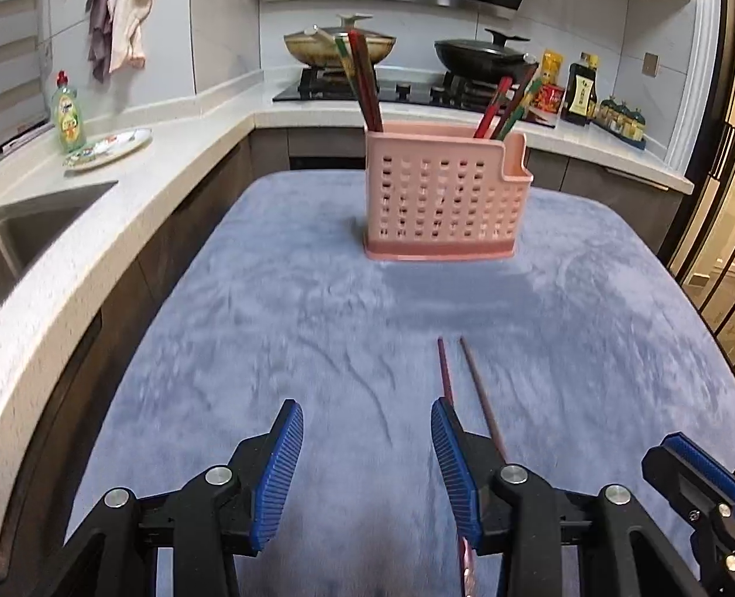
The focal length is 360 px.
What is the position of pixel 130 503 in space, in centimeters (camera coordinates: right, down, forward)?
(-5.5, 4.7, 6.0)

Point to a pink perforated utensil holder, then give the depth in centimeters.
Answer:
(446, 196), 35.7 centimeters

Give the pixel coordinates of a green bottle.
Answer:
[69, 114]

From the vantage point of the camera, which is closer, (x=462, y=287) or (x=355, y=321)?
(x=355, y=321)

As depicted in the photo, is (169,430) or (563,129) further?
(563,129)

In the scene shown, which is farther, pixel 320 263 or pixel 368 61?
pixel 320 263

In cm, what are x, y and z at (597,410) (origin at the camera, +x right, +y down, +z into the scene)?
(20.0, 9.5, 25.6)

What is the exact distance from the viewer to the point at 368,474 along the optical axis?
0.223 meters

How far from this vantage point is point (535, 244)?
1.466 ft

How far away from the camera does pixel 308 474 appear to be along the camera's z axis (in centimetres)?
22.1

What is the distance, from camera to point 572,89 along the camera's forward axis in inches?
35.59

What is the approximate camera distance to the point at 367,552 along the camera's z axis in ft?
0.598

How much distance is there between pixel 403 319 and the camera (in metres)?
0.336

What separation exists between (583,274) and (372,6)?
1.185 meters

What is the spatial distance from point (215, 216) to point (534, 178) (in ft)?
2.523

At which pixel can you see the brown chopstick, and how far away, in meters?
[481, 395], 0.272 meters

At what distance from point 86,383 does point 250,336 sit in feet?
0.629

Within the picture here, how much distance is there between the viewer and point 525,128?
764 mm

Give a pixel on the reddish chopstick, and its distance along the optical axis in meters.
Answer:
[445,369], 0.291 meters

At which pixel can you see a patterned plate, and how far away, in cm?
(110,146), 55.4 cm

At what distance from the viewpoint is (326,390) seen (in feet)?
0.900

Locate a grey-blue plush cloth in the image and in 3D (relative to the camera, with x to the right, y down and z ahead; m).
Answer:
(277, 342), at (-0.080, 0.039, 0.309)

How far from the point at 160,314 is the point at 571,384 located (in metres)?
0.406
